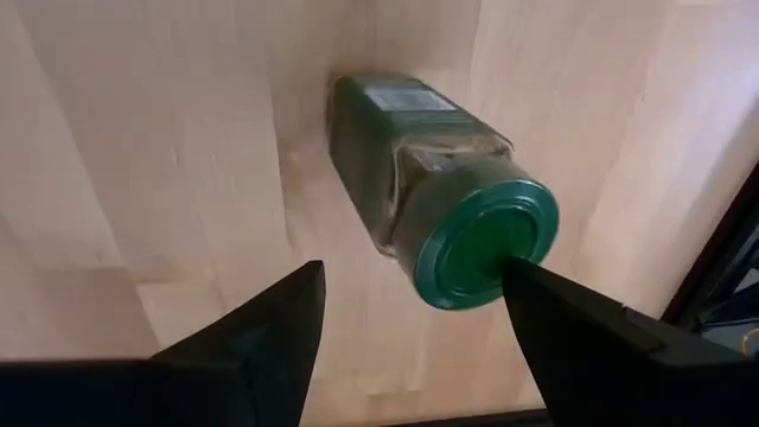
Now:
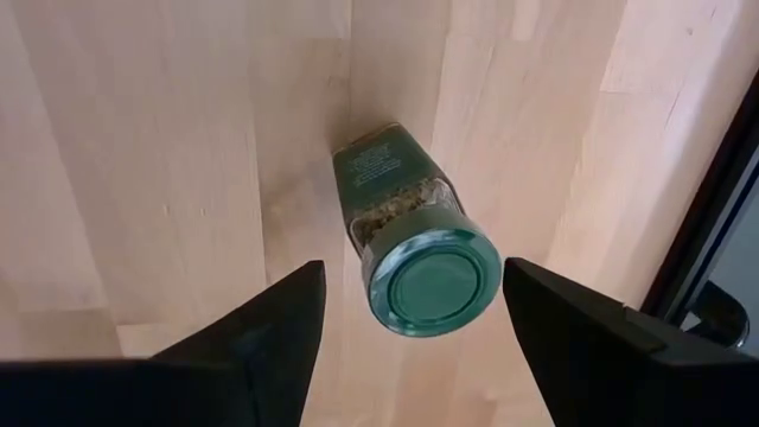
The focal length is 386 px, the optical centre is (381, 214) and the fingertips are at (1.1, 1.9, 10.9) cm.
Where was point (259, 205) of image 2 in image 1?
[276, 152]
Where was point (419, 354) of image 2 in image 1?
[451, 320]
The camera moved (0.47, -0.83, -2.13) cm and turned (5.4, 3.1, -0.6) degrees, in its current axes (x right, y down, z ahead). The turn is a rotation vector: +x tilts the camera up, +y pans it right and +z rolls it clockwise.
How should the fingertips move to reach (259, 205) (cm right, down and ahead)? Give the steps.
In image 1: (276, 152)
Lens distortion: small
With the camera's turn undone = (276, 152) rotated by (-5.4, -3.1, 0.6) degrees = (255, 187)
Parallax in y = 187 - 205 = -18 px
Pixels from centre = 187 - 214 = -27 px
Depth = (focal length × move down - pixels from centre × move ahead) / parallax = (386 × (-0.83) - (-27) × (-2.13)) / (-18) = (-320.38 - 57.51) / (-18) = -377.89 / (-18) = 21.0 cm
Right of the camera = (x - centre x) × depth / focal length = (259 - 381) × 21.0 / 386 = -6.6 cm
Down from the camera = (y - centre y) × depth / focal length = (205 - 214) × 21.0 / 386 = -0.5 cm
Offset = (right, down, depth) - fingertips = (-6.6, -0.5, 21.0) - (1.1, 1.9, 10.9) = (-7.7, -2.4, 10.1) cm
Between the fingers? no
